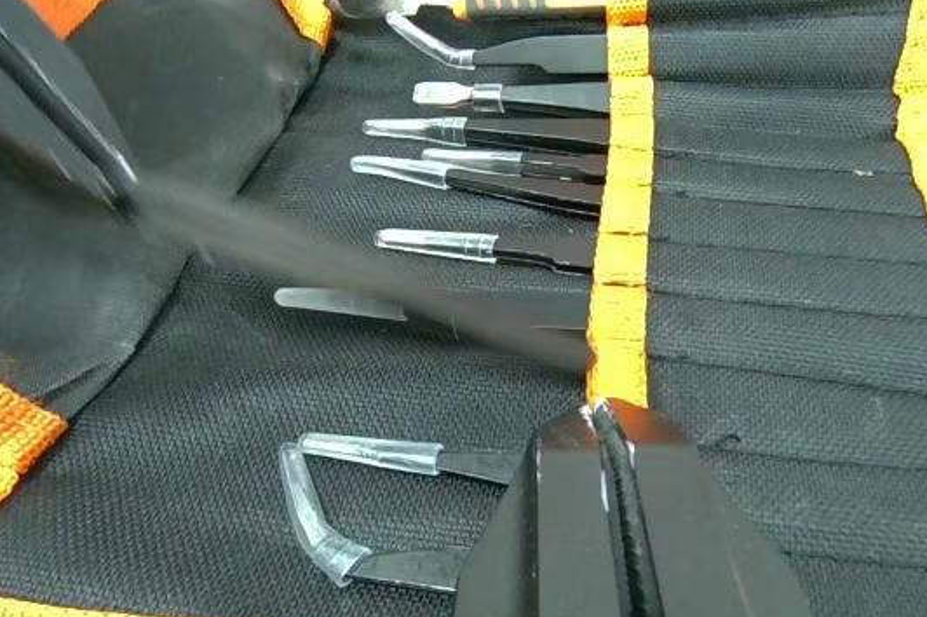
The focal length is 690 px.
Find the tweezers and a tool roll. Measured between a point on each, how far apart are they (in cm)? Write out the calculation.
Tweezers: at (567, 253), depth ≈ 13.8 cm
Tool roll: at (779, 304), depth ≈ 12.5 cm
Gap across the image ≈ 4.0 cm
Depth gap = 13.8 - 12.5 = 1.3 cm
Straight-line distance = √(gap across the image² + depth gap²) = √(4.0² + 1.3²) = 4.2 cm
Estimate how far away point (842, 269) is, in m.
0.132
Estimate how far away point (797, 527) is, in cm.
9.8
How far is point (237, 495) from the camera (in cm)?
10.8
